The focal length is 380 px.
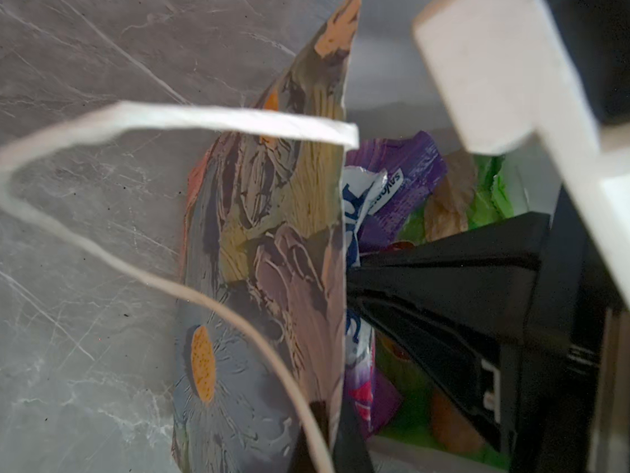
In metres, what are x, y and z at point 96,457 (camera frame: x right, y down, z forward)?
(-0.172, 0.162, 0.319)

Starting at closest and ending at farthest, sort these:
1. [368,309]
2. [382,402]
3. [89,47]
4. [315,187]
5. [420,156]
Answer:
1. [315,187]
2. [368,309]
3. [420,156]
4. [382,402]
5. [89,47]

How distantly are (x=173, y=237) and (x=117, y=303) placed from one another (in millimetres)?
69

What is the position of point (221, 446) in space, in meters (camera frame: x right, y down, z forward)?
(-0.038, 0.080, 0.163)

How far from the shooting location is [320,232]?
0.304 ft

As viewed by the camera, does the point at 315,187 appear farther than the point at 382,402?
No

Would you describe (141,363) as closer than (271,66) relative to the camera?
Yes

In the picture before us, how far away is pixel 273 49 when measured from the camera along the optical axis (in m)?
0.41

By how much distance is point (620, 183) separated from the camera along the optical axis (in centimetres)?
5.3

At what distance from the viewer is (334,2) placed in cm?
43.9

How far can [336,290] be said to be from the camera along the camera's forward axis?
0.09 meters

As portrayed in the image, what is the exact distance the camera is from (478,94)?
0.06 metres

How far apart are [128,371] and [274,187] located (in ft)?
0.94

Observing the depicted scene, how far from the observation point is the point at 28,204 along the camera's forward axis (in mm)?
339

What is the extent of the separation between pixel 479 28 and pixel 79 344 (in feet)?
1.21

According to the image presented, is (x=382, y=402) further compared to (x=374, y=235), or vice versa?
(x=382, y=402)

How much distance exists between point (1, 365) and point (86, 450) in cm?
9.2

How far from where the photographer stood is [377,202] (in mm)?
166

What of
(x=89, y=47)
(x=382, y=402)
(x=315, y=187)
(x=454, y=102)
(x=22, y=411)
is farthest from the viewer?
(x=89, y=47)

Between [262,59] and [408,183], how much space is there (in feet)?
0.99

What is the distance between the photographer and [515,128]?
58 mm

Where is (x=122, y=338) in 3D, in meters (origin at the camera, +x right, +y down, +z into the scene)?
(-0.163, 0.079, 0.336)

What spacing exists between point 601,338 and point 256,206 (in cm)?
10.1
